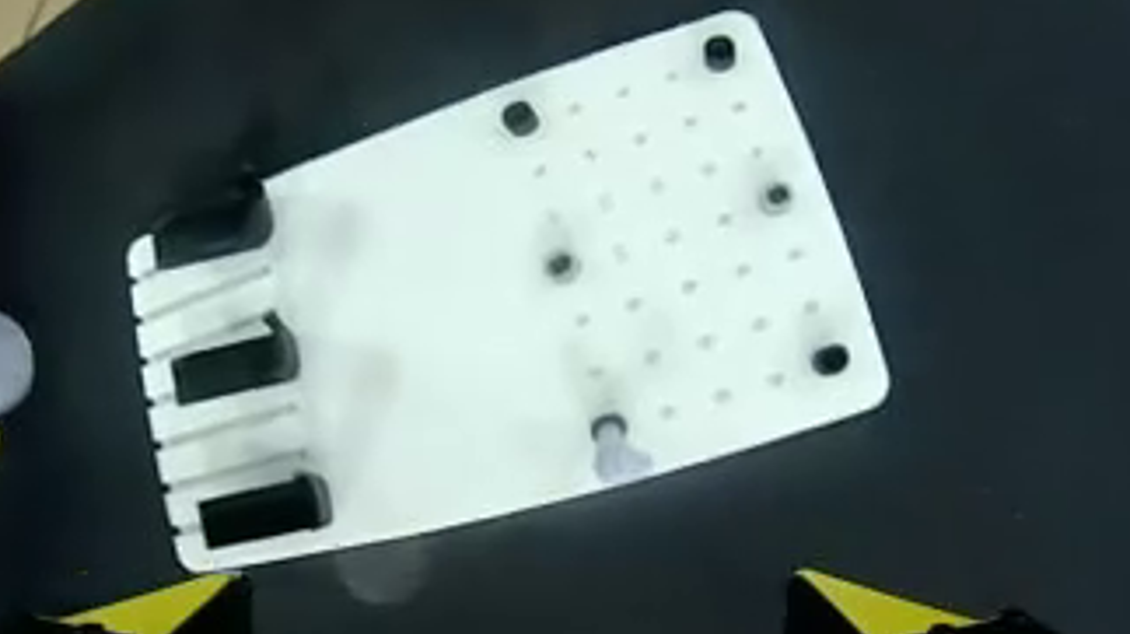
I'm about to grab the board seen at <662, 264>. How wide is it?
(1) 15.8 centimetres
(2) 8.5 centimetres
1
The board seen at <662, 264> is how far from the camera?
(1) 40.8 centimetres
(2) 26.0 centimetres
2
